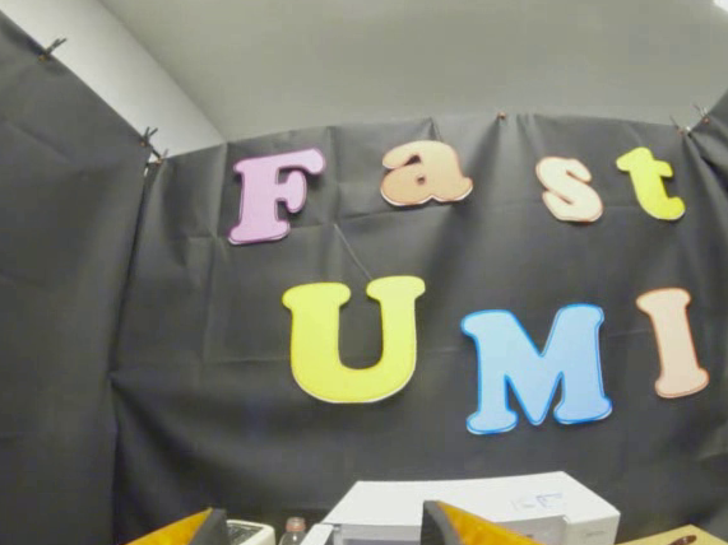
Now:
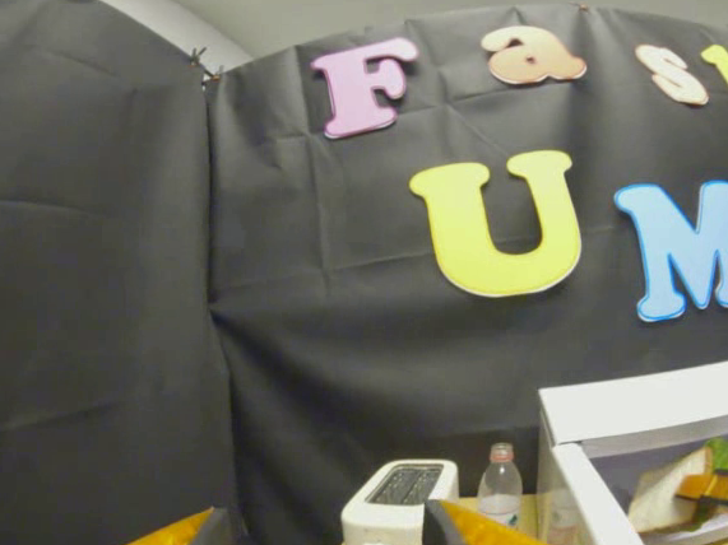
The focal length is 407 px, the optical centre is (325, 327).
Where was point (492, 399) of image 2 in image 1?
[323, 483]
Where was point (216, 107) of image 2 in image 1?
[150, 194]
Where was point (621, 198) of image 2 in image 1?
[468, 323]
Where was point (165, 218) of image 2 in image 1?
[84, 297]
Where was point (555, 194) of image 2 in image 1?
[402, 318]
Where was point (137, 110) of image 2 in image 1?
[80, 196]
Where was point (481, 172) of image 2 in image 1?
[343, 293]
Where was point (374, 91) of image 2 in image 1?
[277, 202]
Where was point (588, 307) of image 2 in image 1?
[421, 417]
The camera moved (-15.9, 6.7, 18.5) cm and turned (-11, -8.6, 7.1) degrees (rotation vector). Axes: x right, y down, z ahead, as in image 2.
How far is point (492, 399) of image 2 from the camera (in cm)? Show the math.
Match in image 1: (323, 483)
Lens distortion: too large to triangulate
Depth ≈ 74.9 cm
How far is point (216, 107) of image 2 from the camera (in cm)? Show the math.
Match in image 1: (150, 194)
Lens distortion: too large to triangulate
Depth ≈ 100.9 cm
